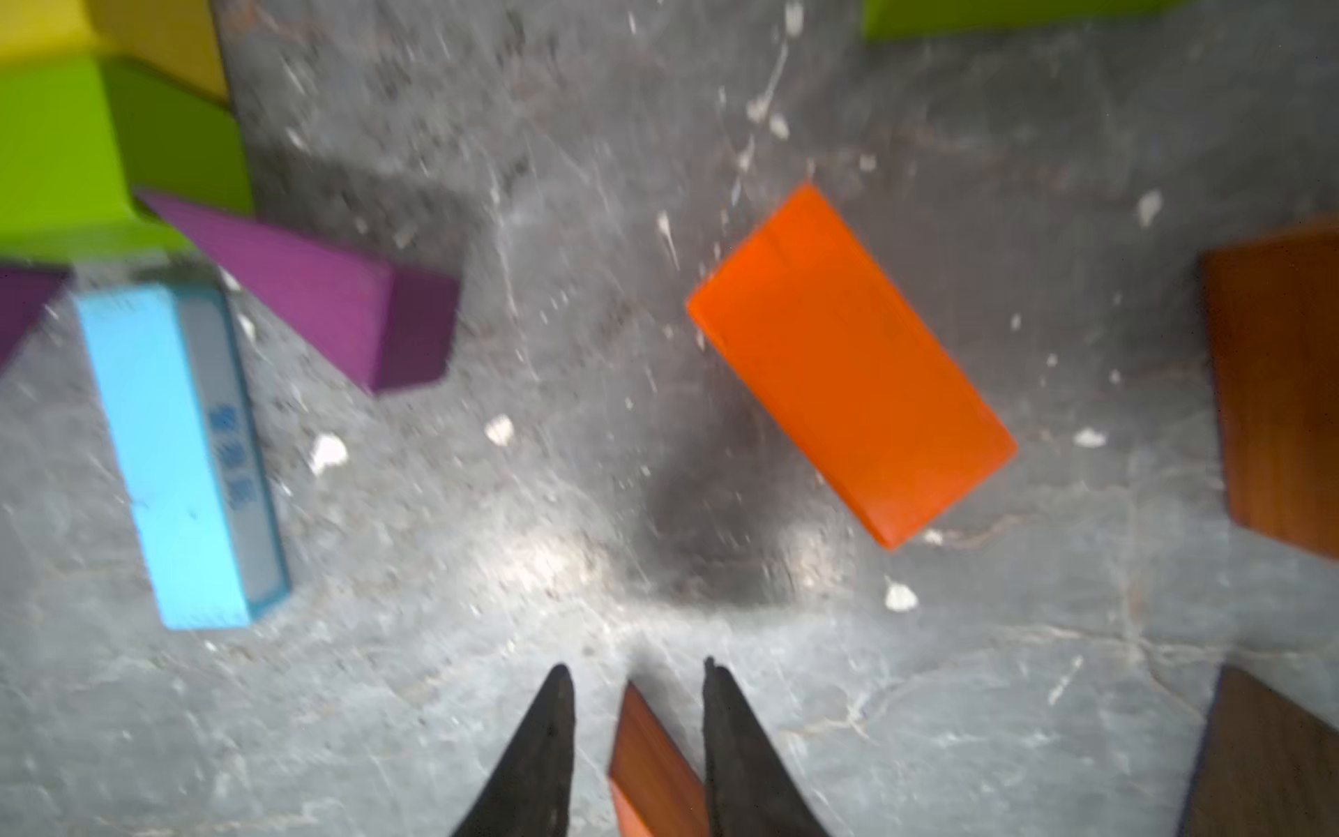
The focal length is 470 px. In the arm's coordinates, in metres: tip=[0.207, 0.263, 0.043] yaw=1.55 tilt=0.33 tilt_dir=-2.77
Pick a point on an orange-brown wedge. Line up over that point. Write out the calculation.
Orange-brown wedge: pixel (651, 767)
Going straight down, the gripper lands at: (665, 593)
Error right in the image ≈ -0.002 m
Error up in the image ≈ -0.039 m
Image right, in the arm's axes = (cos(yaw), sin(yaw)) = (cos(1.55), sin(1.55)) = (0.021, 1.000)
Image up, in the arm's axes = (-sin(yaw), cos(yaw)) = (-1.000, 0.021)
Move = error right × image right + error up × image up = -0.002 × (0.021, 1.000) + (-0.039) × (-1.000, 0.021) = (0.039, -0.003) m
New position = tip + move = (0.207, 0.263) + (0.039, -0.003) = (0.246, 0.260) m
Length of the move = √(0.039² + (-0.003)²) = 0.039 m
Lined up already (within 0.02 m)? 0.039 ≥ 0.02, so no
